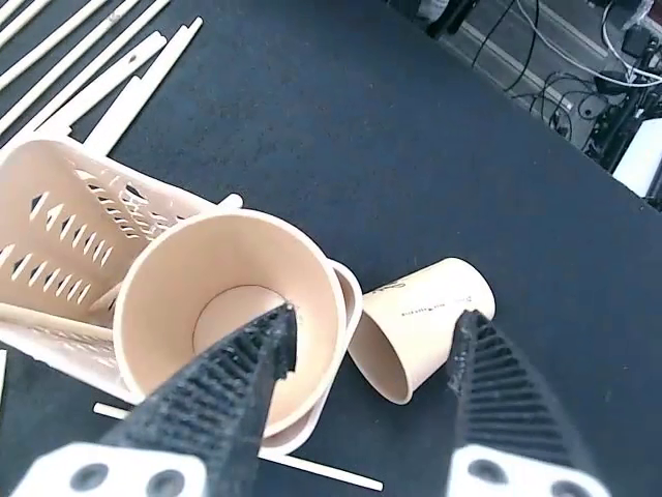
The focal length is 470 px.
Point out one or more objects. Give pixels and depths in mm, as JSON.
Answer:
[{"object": "nested cups", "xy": [176, 279], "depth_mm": 188}, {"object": "worktop", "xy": [434, 155], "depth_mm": 384}, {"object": "single cup", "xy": [413, 325], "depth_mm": 277}]

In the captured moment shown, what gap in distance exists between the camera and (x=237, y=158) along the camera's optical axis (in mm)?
354

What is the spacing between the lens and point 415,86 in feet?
1.292

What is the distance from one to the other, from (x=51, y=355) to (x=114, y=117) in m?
0.226

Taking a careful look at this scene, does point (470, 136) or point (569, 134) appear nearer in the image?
point (470, 136)

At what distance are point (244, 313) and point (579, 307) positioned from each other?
0.280 m

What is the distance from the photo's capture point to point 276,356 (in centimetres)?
11.8

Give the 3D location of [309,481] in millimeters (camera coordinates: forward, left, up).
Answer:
(310, 10, -157)

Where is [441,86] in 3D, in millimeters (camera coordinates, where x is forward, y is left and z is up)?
(398, -98, 132)

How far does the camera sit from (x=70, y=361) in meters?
0.167

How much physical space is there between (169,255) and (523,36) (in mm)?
1482

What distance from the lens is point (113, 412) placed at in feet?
0.989

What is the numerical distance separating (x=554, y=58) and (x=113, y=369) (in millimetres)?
1520

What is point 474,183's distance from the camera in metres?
0.384

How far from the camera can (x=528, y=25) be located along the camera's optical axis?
4.525 feet

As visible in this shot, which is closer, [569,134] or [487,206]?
[487,206]

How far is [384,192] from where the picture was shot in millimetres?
369
